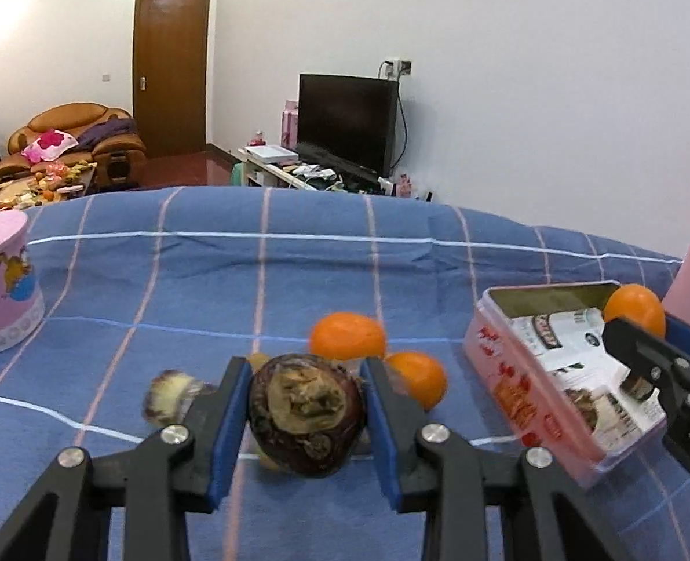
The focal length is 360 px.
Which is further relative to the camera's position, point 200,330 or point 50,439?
point 200,330

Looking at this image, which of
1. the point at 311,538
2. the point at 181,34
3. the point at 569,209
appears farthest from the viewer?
the point at 181,34

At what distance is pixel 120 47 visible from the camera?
8.772 ft

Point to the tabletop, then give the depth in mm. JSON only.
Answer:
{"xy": [200, 287], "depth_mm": 259}

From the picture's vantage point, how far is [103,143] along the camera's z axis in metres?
2.37

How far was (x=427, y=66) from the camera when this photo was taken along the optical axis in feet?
4.38

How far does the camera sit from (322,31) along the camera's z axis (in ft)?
5.94

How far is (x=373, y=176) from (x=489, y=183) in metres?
0.52

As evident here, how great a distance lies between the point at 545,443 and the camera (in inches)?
6.36

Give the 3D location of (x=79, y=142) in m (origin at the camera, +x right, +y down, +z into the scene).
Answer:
(-2.356, -1.265, 2.356)

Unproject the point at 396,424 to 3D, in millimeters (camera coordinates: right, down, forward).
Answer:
(14, 36, 83)

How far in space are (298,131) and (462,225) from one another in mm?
1907

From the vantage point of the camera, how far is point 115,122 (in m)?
2.59

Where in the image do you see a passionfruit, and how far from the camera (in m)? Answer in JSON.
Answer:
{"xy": [307, 415], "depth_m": 0.096}

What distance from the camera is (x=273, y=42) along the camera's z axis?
2.30 meters

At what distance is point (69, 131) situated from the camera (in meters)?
2.46

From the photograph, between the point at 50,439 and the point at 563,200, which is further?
the point at 563,200

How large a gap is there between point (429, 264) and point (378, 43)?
170.4 cm

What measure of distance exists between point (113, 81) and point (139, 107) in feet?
1.52
